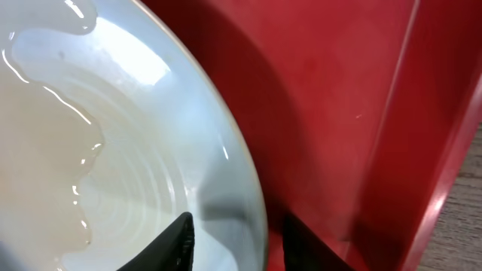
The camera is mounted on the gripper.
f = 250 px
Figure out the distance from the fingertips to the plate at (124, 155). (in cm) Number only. 5.5
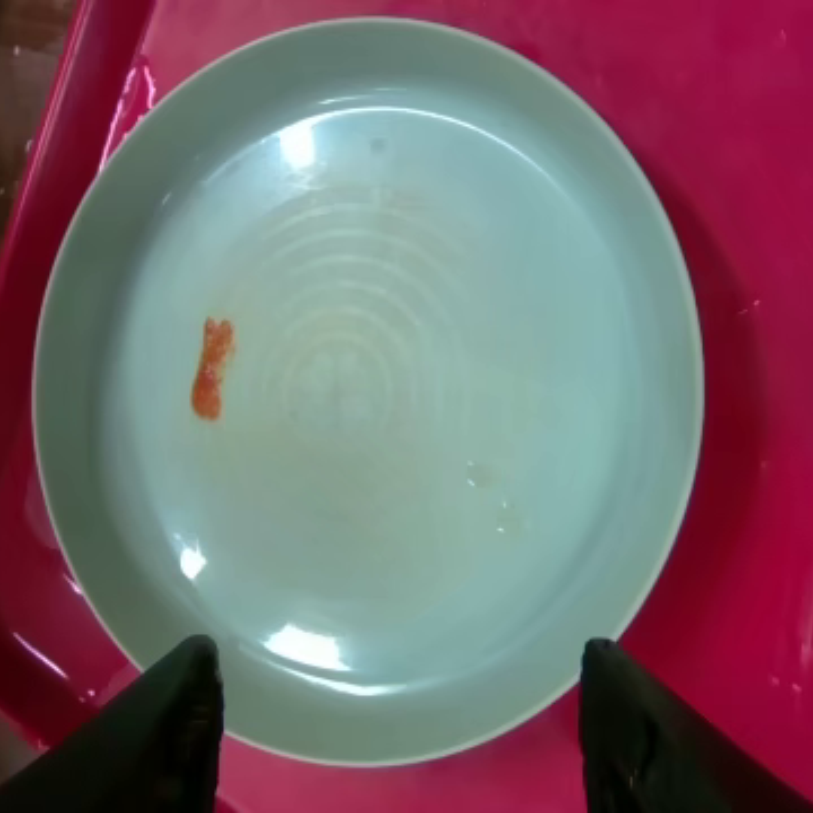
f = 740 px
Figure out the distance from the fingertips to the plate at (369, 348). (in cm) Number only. 11.4
